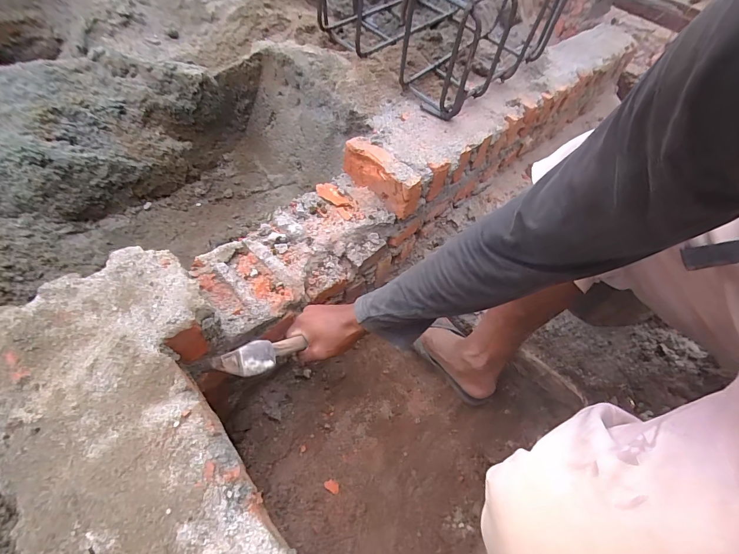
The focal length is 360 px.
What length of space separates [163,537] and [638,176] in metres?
0.438

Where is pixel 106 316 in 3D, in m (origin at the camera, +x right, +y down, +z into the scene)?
(-0.286, 0.043, 0.394)

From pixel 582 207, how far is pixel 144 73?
856 mm

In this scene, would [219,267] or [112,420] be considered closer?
[112,420]

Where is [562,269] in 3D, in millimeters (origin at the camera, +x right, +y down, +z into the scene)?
(185, -7, 346)

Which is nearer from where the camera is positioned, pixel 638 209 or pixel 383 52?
pixel 638 209

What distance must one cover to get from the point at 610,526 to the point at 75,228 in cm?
92.0

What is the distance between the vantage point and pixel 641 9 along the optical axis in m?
1.497

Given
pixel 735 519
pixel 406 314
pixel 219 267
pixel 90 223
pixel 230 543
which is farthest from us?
pixel 90 223

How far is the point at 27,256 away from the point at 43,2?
568mm

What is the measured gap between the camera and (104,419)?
33.5cm

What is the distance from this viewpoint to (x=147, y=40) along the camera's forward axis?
80.4 centimetres

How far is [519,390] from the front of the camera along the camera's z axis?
2.270 ft

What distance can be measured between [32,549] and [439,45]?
0.981 meters

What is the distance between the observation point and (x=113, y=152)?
0.728 meters

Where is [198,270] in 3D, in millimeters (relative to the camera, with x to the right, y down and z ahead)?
(-250, -9, 529)

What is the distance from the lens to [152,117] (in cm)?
78.0

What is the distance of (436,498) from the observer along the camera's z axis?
0.587m

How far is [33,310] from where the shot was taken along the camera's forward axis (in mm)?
391

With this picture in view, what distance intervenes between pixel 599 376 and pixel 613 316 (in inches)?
4.19

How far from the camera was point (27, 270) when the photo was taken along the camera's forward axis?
60.8 cm

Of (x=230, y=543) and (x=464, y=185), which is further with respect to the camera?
(x=464, y=185)

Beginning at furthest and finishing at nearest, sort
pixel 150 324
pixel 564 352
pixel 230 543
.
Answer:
pixel 564 352 → pixel 150 324 → pixel 230 543
